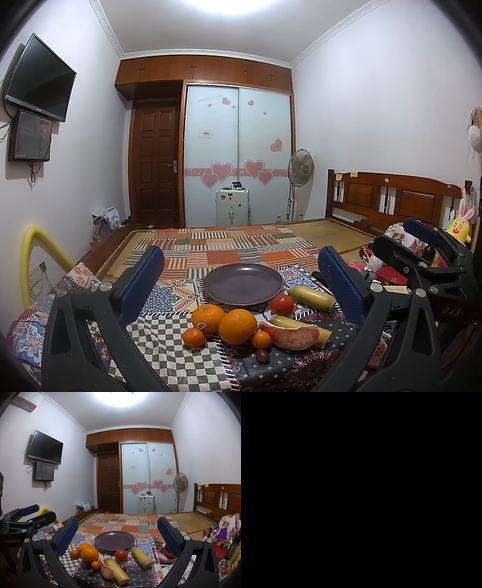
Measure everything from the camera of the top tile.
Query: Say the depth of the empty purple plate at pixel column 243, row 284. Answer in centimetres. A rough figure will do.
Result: 43 centimetres
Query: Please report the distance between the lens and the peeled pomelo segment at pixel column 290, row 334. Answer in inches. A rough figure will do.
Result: 9 inches
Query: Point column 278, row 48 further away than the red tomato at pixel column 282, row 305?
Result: yes
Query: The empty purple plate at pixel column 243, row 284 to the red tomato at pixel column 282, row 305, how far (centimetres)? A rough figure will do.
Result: 14 centimetres
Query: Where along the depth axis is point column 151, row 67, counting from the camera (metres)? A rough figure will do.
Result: 1.85 metres
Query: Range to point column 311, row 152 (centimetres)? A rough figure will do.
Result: 214 centimetres
